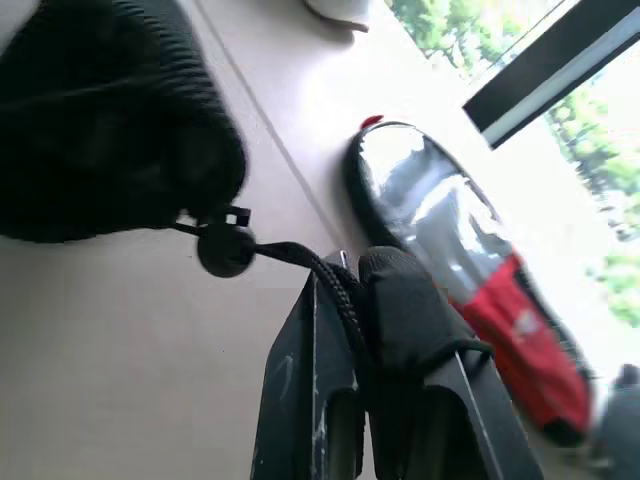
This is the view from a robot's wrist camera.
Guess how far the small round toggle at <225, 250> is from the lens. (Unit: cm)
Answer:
Its depth is about 10.9 cm.
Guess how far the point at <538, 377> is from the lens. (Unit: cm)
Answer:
Its depth is about 28.7 cm.
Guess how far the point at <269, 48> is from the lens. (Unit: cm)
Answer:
Its depth is about 29.7 cm.
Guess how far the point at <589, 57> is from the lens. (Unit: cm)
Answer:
Its depth is about 63.2 cm.
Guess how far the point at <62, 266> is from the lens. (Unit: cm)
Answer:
Its depth is about 13.4 cm.
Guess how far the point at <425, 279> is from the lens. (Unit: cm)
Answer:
Its depth is about 7.1 cm.
